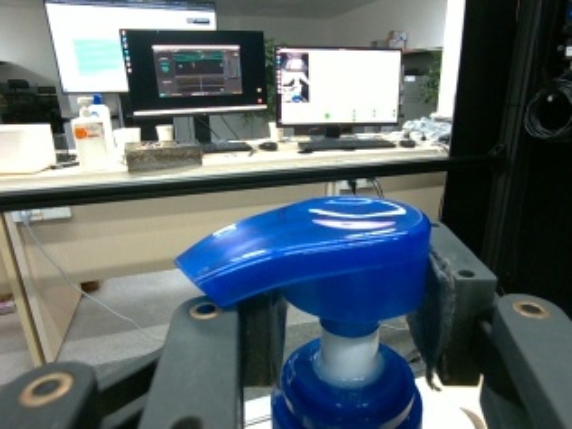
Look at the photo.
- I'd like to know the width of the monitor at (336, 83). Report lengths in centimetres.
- 36.4 cm
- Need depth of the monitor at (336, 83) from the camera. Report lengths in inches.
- 71.6 in
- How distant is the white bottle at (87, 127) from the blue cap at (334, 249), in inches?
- 57.8 in
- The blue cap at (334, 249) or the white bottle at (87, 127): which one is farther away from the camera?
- the white bottle
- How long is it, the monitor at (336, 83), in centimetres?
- 59.5 cm
